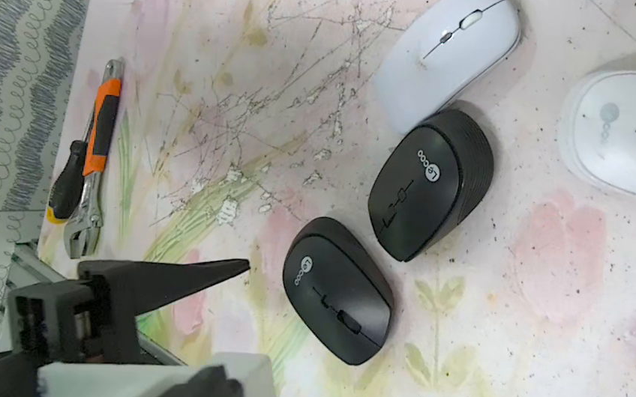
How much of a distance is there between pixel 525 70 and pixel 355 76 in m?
0.140

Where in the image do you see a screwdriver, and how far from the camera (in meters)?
(67, 190), 0.661 meters

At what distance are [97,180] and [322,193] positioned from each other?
33.7 centimetres

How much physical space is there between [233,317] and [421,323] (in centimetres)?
18.9

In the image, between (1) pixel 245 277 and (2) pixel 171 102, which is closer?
(1) pixel 245 277

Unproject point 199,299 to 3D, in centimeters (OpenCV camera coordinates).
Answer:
(-9.2, 7.6, 50.5)

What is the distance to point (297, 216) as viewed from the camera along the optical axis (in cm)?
42.1

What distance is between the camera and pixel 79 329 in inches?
10.47

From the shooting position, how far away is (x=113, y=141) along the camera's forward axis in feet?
2.095

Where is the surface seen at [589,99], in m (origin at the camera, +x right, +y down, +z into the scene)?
(0.132, -0.044, 0.222)

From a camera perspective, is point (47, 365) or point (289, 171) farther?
point (289, 171)

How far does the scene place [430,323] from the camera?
32.8cm

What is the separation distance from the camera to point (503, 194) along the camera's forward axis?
0.290 meters

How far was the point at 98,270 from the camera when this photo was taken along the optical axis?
280 millimetres

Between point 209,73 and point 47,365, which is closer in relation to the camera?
point 47,365

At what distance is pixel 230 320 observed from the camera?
0.474 metres

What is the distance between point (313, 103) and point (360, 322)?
162 millimetres

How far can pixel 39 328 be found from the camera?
280 mm
